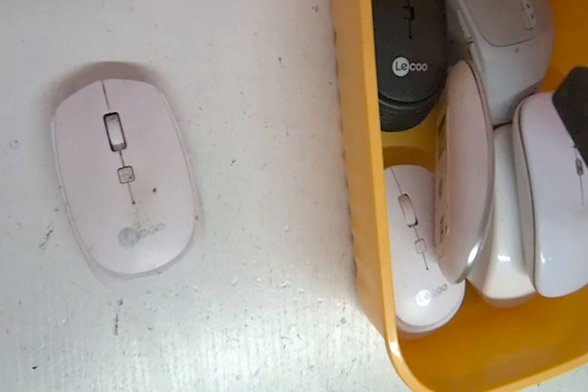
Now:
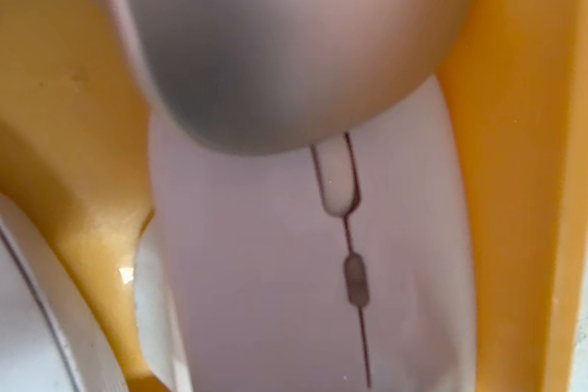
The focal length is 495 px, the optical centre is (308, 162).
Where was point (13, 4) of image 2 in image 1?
[438, 105]
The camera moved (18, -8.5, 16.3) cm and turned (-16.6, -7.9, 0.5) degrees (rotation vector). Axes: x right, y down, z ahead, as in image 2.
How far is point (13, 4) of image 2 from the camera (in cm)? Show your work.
In image 1: (438, 105)
Lens distortion: small, but non-square pixels can throw off triangulation
Estimated depth ≈ 10.4 cm
